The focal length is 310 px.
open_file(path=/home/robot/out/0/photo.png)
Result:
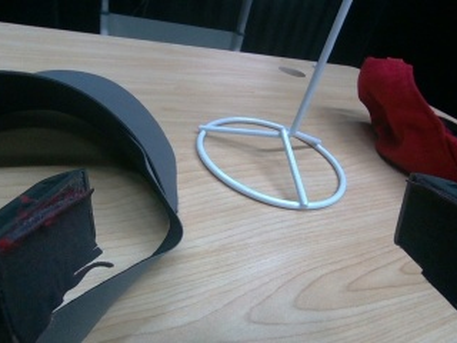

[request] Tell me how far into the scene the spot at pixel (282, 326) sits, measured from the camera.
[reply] Approximately 15.3 cm.
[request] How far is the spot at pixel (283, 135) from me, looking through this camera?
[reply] It's 26.2 cm away.
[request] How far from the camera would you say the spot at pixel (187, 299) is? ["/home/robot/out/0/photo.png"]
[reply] Estimated at 15.2 cm.
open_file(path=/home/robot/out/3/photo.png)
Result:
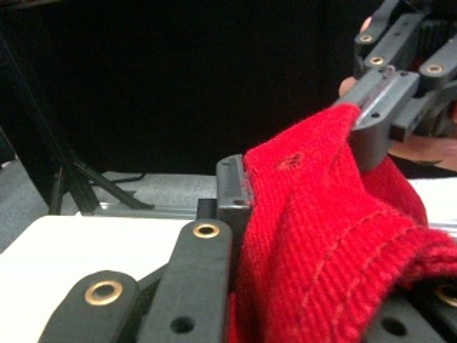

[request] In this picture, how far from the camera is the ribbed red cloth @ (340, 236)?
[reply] Maybe 6.2 cm.
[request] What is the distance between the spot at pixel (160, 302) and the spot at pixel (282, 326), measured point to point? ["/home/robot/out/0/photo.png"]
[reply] That's roughly 6.1 cm.
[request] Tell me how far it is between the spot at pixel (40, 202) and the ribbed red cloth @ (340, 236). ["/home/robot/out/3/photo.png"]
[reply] Around 210.4 cm, point to point.
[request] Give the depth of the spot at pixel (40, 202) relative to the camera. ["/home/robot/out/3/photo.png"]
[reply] It's roughly 181.2 cm from the lens.
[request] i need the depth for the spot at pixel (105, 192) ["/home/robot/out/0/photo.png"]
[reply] Maybe 19.7 cm.
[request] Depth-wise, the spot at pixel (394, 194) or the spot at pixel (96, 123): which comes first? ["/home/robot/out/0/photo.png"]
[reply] The nearer one is the spot at pixel (96, 123).
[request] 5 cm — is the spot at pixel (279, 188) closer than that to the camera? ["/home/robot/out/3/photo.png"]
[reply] no
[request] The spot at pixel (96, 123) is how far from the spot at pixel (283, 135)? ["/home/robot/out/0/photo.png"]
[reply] That's roughly 14.7 cm.
